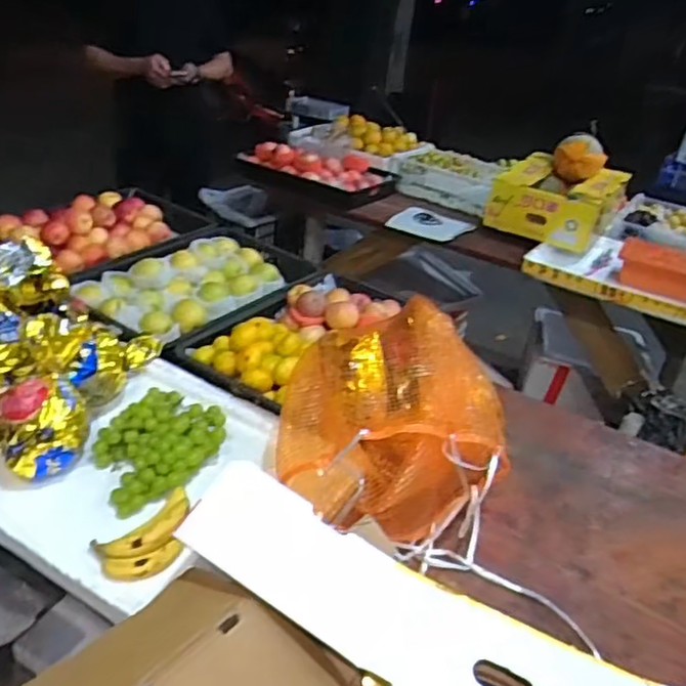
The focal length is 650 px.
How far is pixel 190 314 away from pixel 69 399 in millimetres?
472

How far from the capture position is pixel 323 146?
8.373 ft

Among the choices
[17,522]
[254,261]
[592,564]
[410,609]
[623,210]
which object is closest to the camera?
[410,609]

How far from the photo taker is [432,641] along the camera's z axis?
2.612ft

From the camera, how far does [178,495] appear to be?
99.5cm

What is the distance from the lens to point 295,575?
0.819m

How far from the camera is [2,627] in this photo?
1.193 metres

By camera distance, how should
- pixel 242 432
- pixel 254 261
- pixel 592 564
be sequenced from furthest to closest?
pixel 254 261, pixel 242 432, pixel 592 564

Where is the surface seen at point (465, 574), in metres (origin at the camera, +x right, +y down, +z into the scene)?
(0.189, 0.358, 1.010)

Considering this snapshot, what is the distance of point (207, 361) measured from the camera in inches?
50.85

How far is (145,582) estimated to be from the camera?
0.880 meters

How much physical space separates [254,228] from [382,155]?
62.3 centimetres

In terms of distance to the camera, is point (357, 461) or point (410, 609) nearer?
point (410, 609)

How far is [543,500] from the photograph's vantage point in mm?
1128

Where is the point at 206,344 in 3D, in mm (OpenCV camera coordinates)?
(-275, 3, 1318)

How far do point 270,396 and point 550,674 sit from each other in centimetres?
65.5

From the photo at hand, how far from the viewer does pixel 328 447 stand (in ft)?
3.249

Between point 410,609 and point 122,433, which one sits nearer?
point 410,609

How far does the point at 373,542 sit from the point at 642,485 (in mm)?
672

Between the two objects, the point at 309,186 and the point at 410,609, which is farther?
the point at 309,186

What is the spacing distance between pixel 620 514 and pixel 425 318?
0.506 metres

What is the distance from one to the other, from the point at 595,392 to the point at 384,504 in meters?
1.612

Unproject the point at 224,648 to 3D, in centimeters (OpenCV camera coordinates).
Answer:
(-12.5, 32.4, 69.4)
